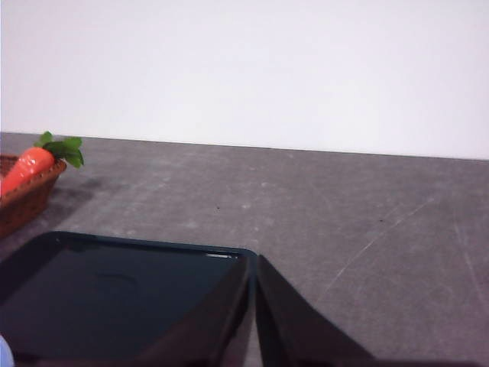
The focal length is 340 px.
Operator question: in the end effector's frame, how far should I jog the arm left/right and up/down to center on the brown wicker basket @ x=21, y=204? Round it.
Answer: Left 0.28 meters, then down 0.11 meters.
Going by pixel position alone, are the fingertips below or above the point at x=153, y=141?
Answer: Below.
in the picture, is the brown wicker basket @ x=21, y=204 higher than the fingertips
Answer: Yes.
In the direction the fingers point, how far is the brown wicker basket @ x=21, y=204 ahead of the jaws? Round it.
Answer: About 0.28 meters.
